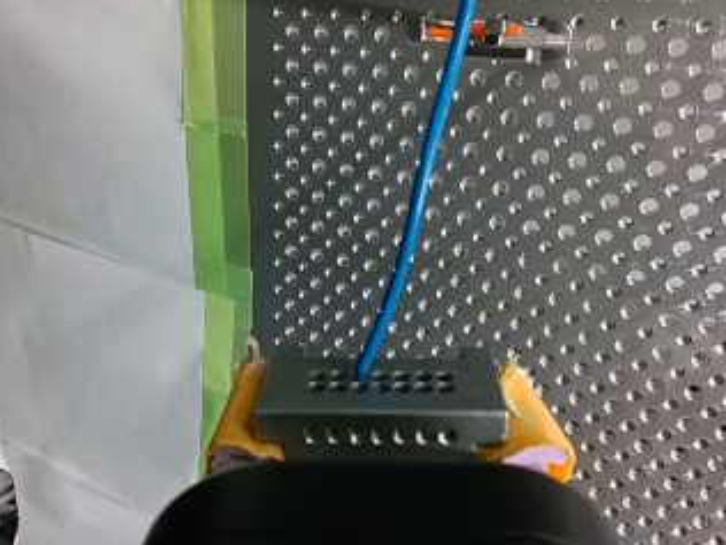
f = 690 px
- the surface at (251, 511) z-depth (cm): 7.7
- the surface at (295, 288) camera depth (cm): 48.2
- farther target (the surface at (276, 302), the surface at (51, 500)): surface at (51, 500)
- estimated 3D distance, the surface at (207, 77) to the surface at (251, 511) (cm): 42.9
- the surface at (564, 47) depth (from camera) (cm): 36.5
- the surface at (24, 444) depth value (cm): 70.8
